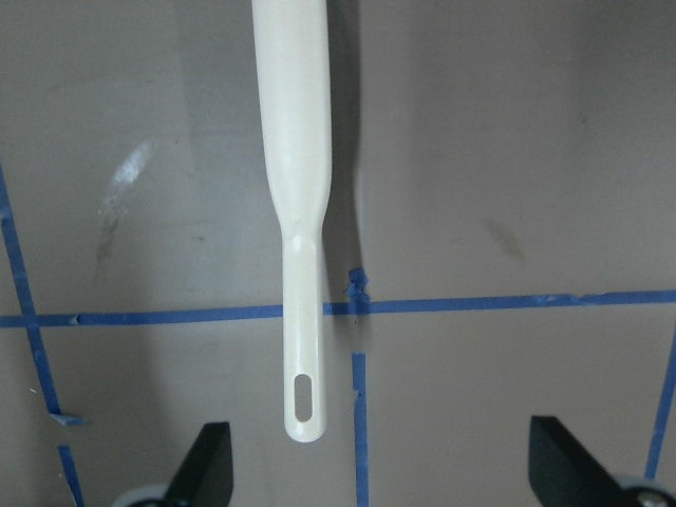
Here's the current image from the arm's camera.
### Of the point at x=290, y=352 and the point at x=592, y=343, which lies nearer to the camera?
the point at x=290, y=352

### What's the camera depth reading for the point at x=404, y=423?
approximately 0.366 m

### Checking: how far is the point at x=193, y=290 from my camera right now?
approximately 0.323 m

